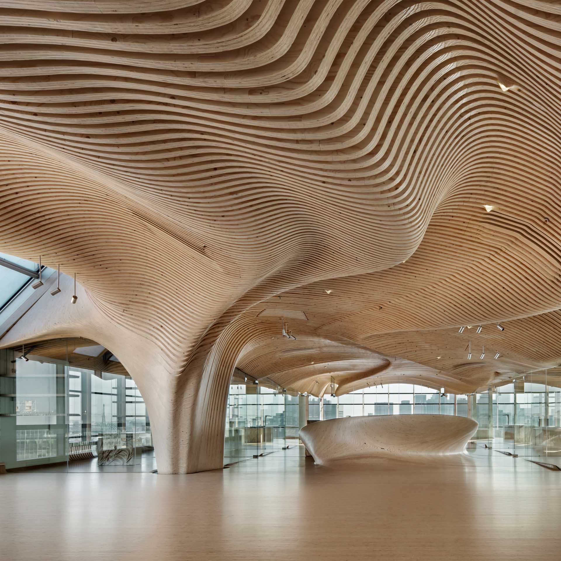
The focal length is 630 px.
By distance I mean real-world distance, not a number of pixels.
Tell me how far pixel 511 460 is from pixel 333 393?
23821mm

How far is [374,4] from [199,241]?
497 cm

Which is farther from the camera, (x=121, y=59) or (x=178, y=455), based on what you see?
(x=178, y=455)

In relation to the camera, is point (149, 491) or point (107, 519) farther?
point (149, 491)

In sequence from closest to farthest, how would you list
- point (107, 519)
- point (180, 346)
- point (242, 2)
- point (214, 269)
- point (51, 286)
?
1. point (242, 2)
2. point (107, 519)
3. point (214, 269)
4. point (180, 346)
5. point (51, 286)

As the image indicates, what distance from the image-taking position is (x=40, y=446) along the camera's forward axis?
16.6 metres

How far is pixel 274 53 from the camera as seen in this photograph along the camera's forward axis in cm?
458

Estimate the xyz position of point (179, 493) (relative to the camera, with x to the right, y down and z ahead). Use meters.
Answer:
(-1.66, 3.51, 10.33)

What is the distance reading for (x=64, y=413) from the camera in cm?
1688

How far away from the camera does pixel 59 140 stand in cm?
584

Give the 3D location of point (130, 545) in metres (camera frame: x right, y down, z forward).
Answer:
(-1.43, 2.52, 5.96)

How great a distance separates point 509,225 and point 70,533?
7.66 metres

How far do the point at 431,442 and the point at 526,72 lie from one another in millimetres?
16461

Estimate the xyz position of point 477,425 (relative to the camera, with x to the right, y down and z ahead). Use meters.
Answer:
(6.80, 5.00, 21.61)

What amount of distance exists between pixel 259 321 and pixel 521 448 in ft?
34.4

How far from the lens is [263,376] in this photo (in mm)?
24969

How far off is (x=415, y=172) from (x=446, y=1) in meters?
1.85

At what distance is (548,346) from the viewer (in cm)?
1995

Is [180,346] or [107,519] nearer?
[107,519]

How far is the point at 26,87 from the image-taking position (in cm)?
508

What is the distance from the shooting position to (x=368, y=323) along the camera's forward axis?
1705 centimetres

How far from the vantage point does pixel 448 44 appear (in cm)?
502

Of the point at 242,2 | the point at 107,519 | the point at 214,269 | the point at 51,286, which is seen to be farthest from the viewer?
the point at 51,286
